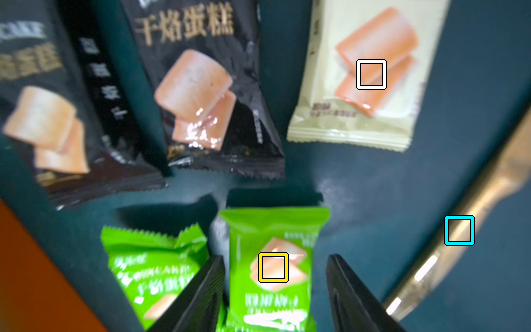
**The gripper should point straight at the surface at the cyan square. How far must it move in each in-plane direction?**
right 10 cm, up 1 cm

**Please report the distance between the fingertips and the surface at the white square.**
around 9 cm

